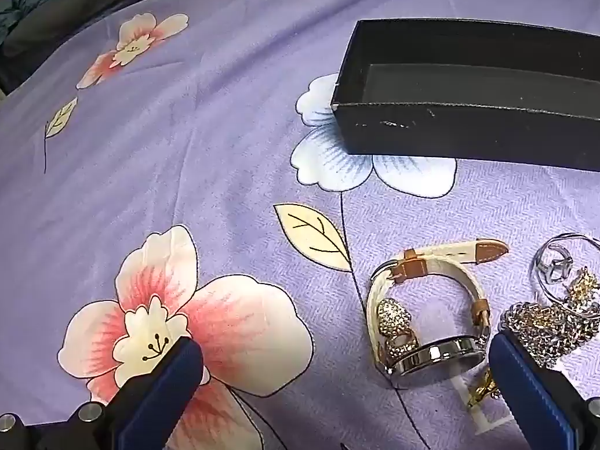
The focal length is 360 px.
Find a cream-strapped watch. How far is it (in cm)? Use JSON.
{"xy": [410, 363], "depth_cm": 13.0}
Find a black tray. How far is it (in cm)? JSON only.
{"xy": [455, 89], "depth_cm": 22.6}
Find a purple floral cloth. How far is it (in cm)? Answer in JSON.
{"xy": [168, 182], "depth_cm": 23.2}
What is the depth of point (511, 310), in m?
0.15
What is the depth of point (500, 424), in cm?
13.1
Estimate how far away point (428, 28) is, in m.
0.21
